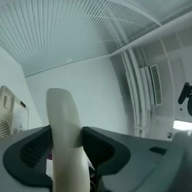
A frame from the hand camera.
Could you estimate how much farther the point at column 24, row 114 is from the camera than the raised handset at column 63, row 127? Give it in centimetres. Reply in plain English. The front-to-back separation from the raised handset at column 63, row 127 back to the point at column 24, row 114 is 10.6 cm.
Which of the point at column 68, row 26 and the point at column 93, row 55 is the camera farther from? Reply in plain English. Of the point at column 68, row 26 and the point at column 93, row 55, the one farther from the camera is the point at column 93, row 55.
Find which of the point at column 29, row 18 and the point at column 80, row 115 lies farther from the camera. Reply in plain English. When the point at column 29, row 18 and the point at column 80, row 115 are compared by camera distance, the farther is the point at column 80, row 115.
